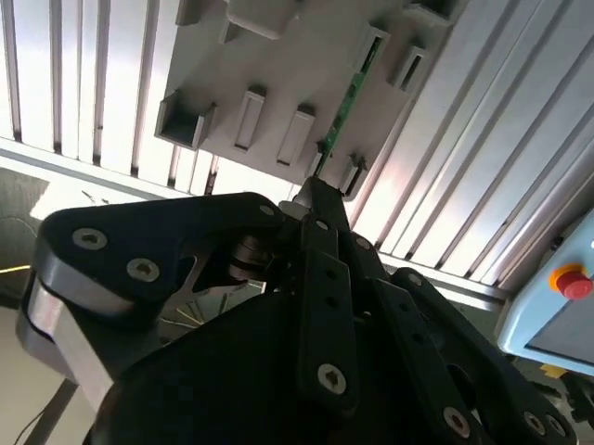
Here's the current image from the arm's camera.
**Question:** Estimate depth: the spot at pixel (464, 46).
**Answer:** 0.309 m

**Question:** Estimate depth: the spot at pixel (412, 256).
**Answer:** 0.428 m

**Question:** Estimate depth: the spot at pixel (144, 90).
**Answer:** 0.342 m

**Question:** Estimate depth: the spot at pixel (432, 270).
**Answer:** 0.436 m

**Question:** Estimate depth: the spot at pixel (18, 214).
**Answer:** 1.381 m

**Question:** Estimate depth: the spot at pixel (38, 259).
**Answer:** 0.072 m

